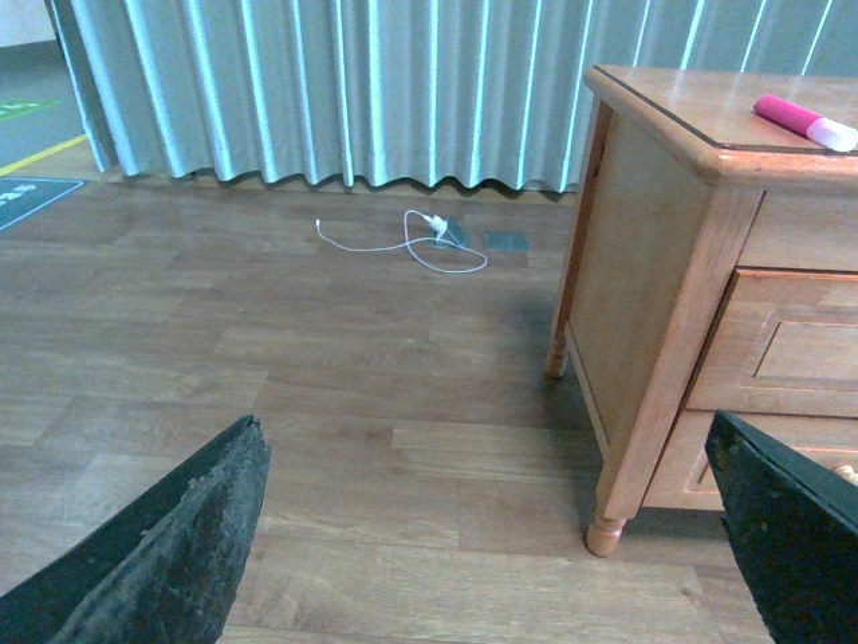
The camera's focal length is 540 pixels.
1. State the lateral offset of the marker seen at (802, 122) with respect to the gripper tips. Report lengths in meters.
right 0.273
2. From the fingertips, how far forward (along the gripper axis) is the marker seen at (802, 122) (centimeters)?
34.6
